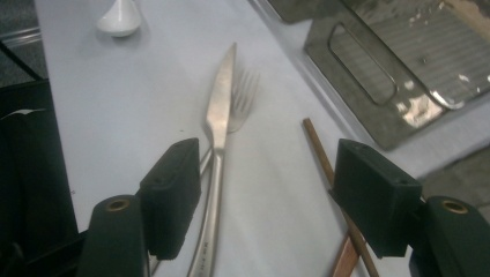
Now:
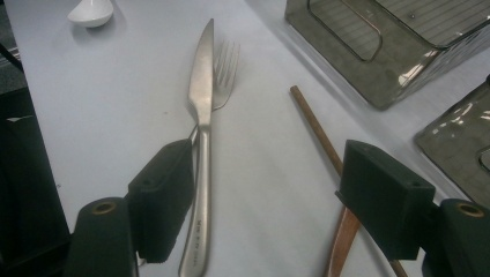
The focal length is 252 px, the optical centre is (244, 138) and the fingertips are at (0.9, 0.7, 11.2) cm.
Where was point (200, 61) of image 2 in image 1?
[220, 84]
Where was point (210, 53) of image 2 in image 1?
[230, 77]
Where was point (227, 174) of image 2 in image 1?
[235, 199]
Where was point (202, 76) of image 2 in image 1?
[221, 99]
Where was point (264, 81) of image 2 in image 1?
[278, 109]
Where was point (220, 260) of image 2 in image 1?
out of view
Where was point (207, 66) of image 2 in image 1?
[226, 89]
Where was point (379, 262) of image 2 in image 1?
out of view
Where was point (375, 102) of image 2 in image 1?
[381, 142]
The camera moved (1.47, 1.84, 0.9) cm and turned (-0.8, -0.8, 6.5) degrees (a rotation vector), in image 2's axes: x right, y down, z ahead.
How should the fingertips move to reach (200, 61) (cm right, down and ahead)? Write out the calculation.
Same point in image 1: (220, 84)
Lens distortion: small
Without the rotation = (220, 84) rotated by (0.8, 0.8, -6.5) degrees = (217, 83)
Disparity in y = 83 - 61 = 22 px
Pixels from centre = 83 - 138 = -55 px
Depth = (focal length * move down - pixels from centre * move ahead) / disparity = (252 * 1.84 - (-55) * 0.9) / 22 = (463.68 - (-49.5)) / 22 = 513.18 / 22 = 23.3 cm
Right of the camera = (x - centre x) * depth / focal length = (200 - 244) * 23.3 / 252 = -4.1 cm
Down from the camera = (y - centre y) * depth / focal length = (61 - 138) * 23.3 / 252 = -7.1 cm
From the fingertips = (right, down, depth) - fingertips = (-4.1, -7.1, 23.3) - (0.9, 0.7, 11.2) = (-5.0, -7.8, 12.1) cm
Between the fingers? no
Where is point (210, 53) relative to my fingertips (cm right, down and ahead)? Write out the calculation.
Same point in image 1: (230, 77)
Lens distortion: small
Without the rotation = (230, 77) rotated by (0.8, 0.8, -6.5) degrees = (226, 75)
Disparity in y = 75 - 53 = 22 px
Pixels from centre = 75 - 138 = -63 px
Depth = (focal length * move down - pixels from centre * move ahead) / disparity = (252 * 1.84 - (-63) * 0.9) / 22 = (463.68 - (-56.7)) / 22 = 520.38 / 22 = 23.7 cm
Right of the camera = (x - centre x) * depth / focal length = (210 - 244) * 23.7 / 252 = -3.2 cm
Down from the camera = (y - centre y) * depth / focal length = (53 - 138) * 23.7 / 252 = -8.0 cm
From the fingertips = (right, down, depth) - fingertips = (-3.2, -8.0, 23.7) - (0.9, 0.7, 11.2) = (-4.1, -8.7, 12.5) cm
Between the fingers? no
